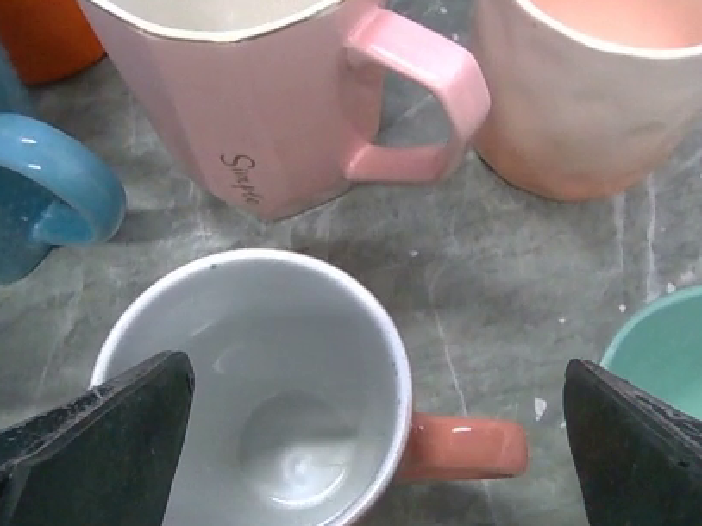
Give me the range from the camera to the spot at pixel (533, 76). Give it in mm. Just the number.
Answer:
202
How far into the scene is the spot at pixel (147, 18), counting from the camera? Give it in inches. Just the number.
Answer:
8.1
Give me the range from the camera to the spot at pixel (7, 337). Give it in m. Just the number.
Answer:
0.247
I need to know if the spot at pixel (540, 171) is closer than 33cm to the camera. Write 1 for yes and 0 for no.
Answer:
1
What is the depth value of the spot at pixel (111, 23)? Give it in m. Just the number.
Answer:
0.161
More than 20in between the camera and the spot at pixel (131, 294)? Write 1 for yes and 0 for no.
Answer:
0
